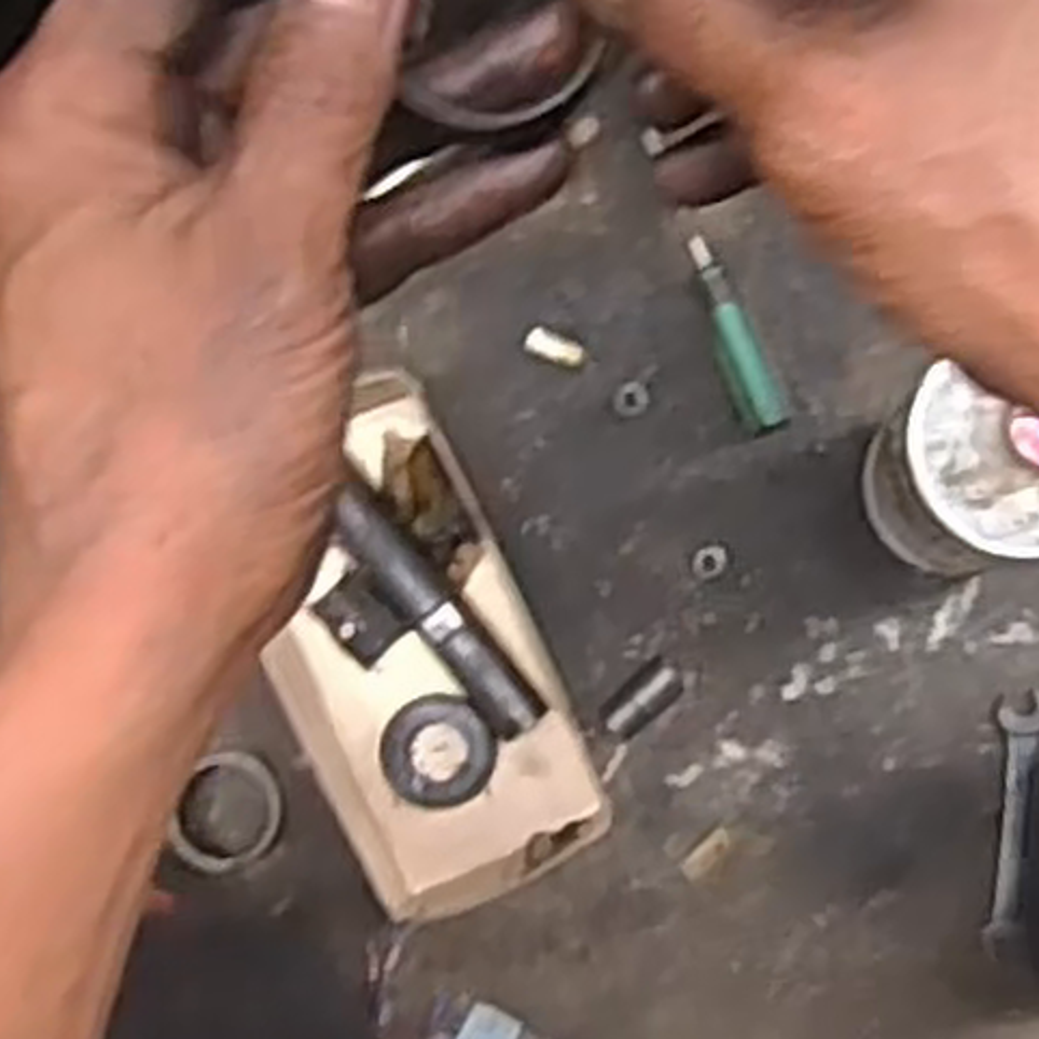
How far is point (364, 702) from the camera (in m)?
0.722
